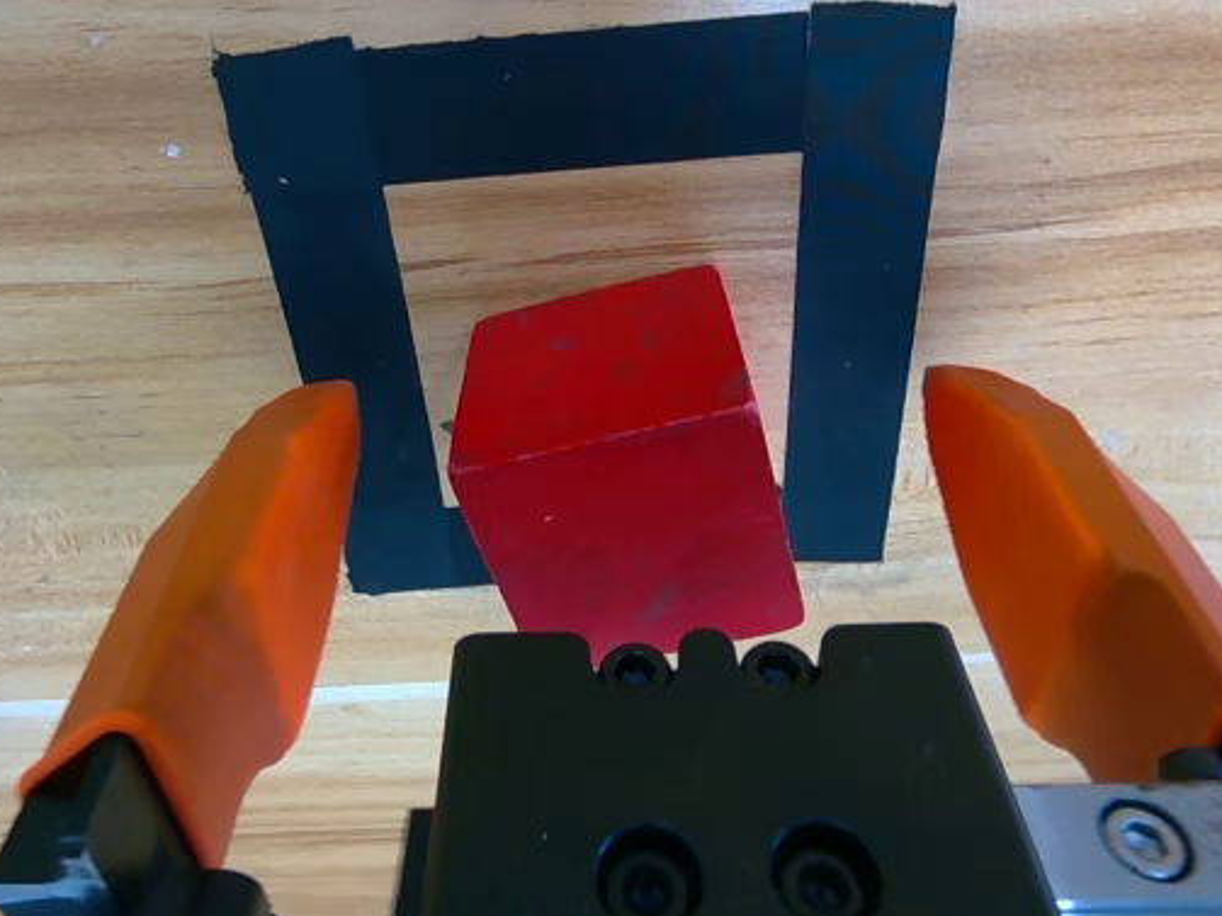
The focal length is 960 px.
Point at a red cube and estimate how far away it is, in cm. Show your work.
Pixel: (611, 458)
Opposite edges: (465, 514), (764, 441)
Span in the image = sqrt((764 - 465)^2 + (514 - 441)^2) = 308 px
Actual span: about 3.8 cm
Depth = focal length * actual span / span in the image = 960 * 3.8 / 308 = 11.8 cm
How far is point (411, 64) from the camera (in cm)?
13.3
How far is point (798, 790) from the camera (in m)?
0.07
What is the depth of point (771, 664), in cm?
8.1
